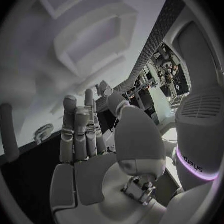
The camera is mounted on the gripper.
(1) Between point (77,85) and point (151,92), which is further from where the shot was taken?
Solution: point (151,92)
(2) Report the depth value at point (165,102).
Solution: 3.145 m
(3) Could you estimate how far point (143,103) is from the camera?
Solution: 1.302 m
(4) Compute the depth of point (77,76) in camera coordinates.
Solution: 0.085 m
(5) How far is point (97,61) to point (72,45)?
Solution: 0.046 m
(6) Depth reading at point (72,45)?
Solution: 0.043 m
